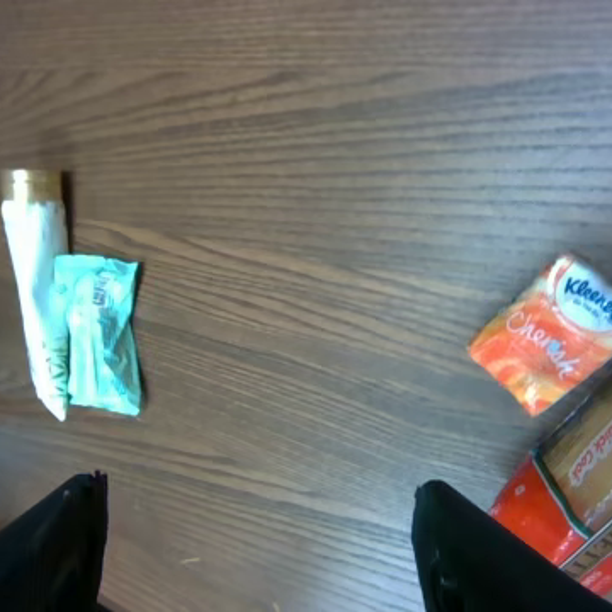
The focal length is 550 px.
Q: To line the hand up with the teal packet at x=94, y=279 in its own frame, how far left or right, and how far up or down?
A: Left 136 millimeters, down 94 millimeters
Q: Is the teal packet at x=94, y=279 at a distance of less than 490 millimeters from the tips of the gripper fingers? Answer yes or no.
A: Yes
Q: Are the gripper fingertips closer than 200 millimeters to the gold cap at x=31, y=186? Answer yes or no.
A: No
